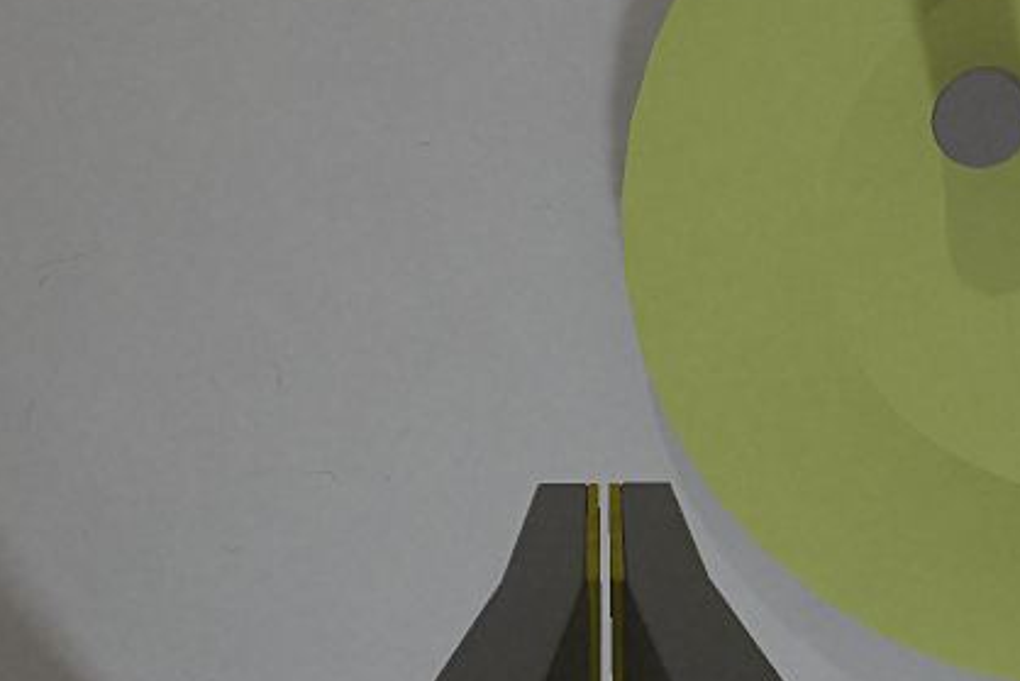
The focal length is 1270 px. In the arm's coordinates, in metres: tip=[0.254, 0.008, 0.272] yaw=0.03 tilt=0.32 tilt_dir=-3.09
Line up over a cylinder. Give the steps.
Cylinder: at (982, 118)
Spot straight below the gripper: (853, 238)
Offset right in the picture ≈ 0.029 m
Offset up in the picture ≈ 0.030 m
Picture right, in the arm's axes = (cos(yaw), sin(yaw)) = (cos(0.03), sin(0.03)) = (1.000, 0.030)
Picture up, in the arm's axes = (-sin(yaw), cos(yaw)) = (-0.030, 1.000)
Move = offset right × picture right + offset up × picture up = 0.029 × (1.000, 0.030) + 0.030 × (-0.030, 1.000) = (0.028, 0.031) m
New position = tip + move = (0.254, 0.008) + (0.028, 0.031) = (0.282, 0.039) m
Length of the move = √(0.028² + 0.031²) = 0.042 m
Lined up to begin with (within 0.02 m)? 0.042 ≥ 0.02, so no
